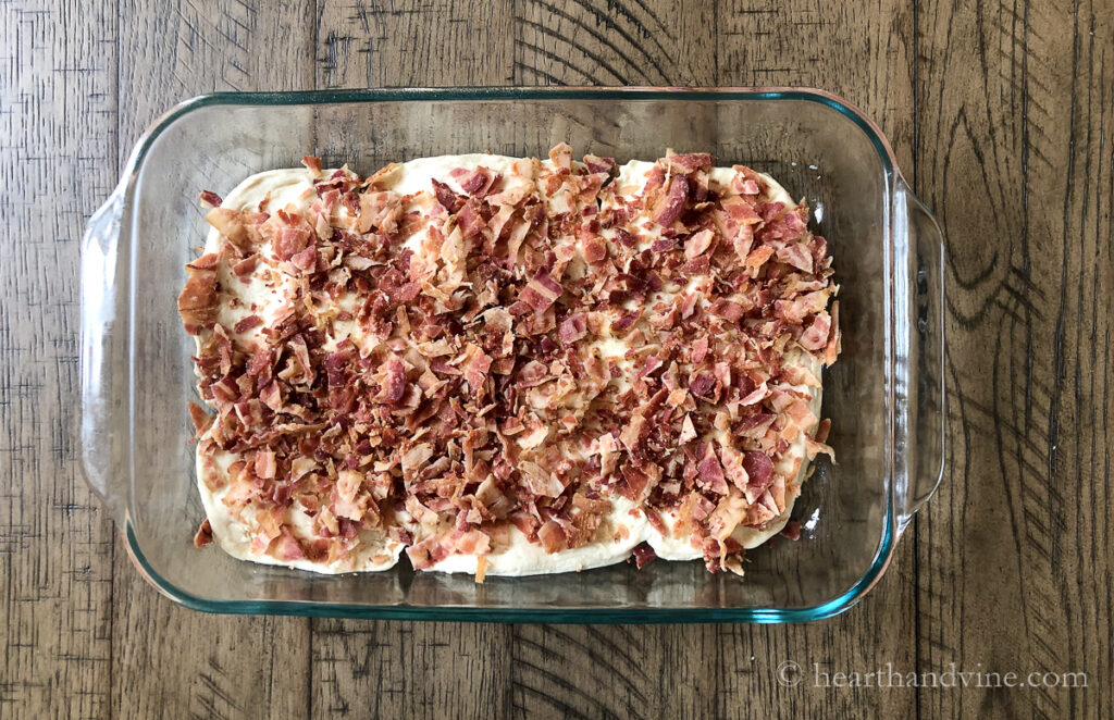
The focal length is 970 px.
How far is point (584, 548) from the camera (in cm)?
43.2
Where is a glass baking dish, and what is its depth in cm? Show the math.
Position in the image: (522, 122)
Opposite edges: (82, 329), (937, 349)
Size in the image = sqrt((937 - 82)^2 + (349 - 329)^2) = 855 px
Physical size ≈ 38.5 cm
Depth = focal length * physical size / size in the image = 970 * 38.5 / 855 = 43.7 cm
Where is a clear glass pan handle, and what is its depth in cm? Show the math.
Position in the image: (920, 356)
Opposite edges: (900, 178), (903, 530)
Size in the image = sqrt((903 - 900)^2 + (530 - 178)^2) = 352 px
Physical size ≈ 15.1 cm
Depth = focal length * physical size / size in the image = 970 * 15.1 / 352 = 41.6 cm
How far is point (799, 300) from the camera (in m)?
0.432
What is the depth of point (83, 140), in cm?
47.7
